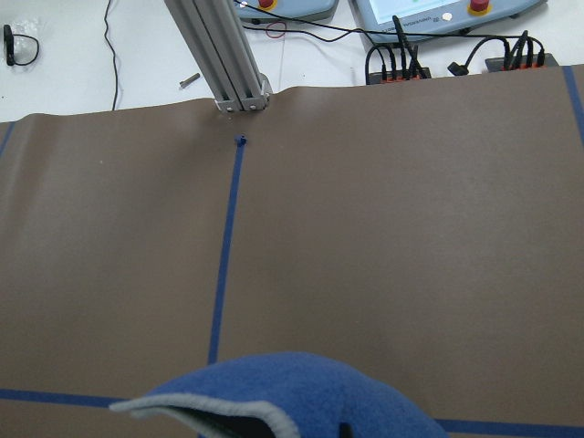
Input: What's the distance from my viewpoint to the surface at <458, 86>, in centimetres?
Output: 52.3 centimeters
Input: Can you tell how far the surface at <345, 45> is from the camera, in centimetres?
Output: 74.3 centimeters
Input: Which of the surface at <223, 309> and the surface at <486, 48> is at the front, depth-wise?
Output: the surface at <223, 309>
